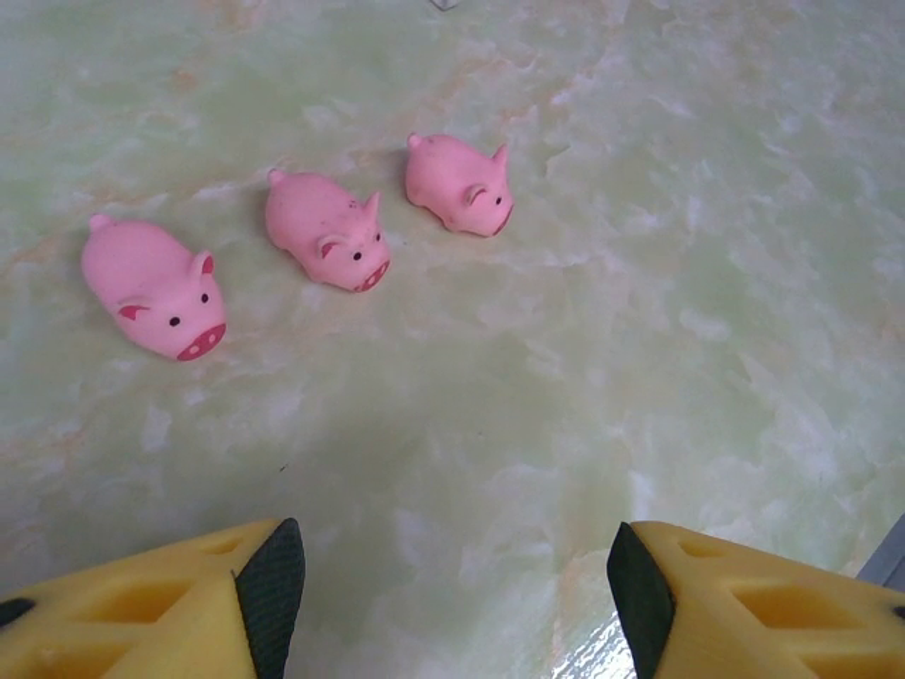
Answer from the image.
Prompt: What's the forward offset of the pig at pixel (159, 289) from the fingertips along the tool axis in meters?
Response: Around 0.079 m forward.

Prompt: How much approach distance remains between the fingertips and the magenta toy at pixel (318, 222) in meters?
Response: Looks like 0.113 m.

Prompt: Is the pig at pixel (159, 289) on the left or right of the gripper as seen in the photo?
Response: Going by the photo, left.

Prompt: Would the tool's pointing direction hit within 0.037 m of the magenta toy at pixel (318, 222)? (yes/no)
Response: No

